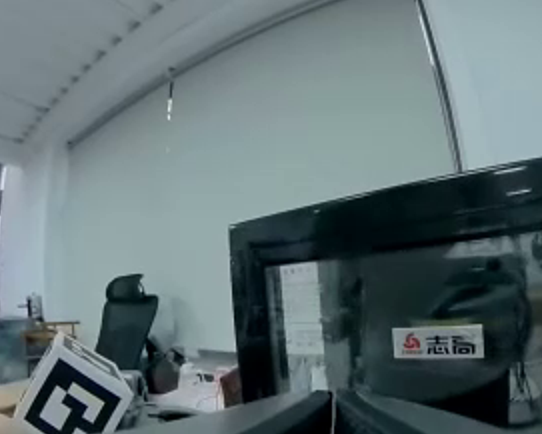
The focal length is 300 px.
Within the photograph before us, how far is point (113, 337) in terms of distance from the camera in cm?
174.4

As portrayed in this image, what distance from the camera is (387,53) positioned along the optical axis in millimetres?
1356

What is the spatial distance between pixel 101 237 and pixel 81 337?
0.956 m

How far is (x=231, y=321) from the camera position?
1.681 metres

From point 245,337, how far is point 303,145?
137.3 cm

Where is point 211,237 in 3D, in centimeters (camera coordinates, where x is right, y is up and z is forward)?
(-36.0, -11.6, 182.1)

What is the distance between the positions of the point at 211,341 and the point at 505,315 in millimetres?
1818

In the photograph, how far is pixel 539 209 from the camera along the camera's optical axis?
0.142 metres

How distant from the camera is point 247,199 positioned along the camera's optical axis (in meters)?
1.702

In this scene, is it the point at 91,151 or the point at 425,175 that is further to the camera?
the point at 91,151

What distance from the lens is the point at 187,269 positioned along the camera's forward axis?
190.9 cm

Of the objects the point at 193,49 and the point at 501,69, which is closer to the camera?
the point at 501,69

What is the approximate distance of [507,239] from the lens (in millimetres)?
158

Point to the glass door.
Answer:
(501, 321)

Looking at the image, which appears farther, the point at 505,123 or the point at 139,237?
the point at 139,237

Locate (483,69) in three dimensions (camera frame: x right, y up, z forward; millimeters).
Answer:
(755, 579, 889)

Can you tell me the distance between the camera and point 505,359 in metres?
0.150

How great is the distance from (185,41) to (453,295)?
2.327m
